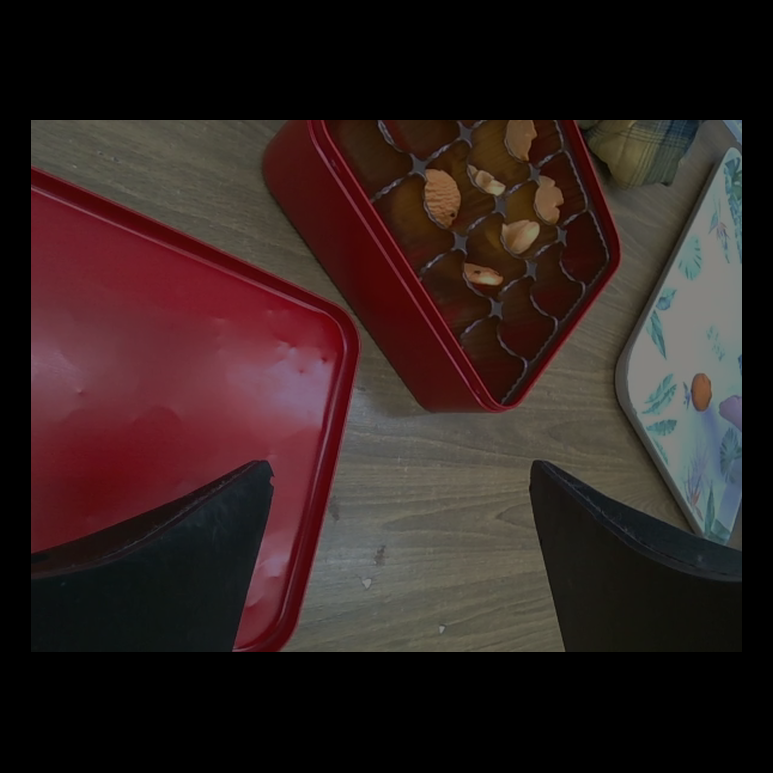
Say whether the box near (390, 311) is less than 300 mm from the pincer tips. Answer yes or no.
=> yes
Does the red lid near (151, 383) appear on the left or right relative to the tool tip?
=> left
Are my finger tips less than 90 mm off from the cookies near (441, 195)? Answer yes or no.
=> no
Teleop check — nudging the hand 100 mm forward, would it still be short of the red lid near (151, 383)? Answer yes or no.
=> no
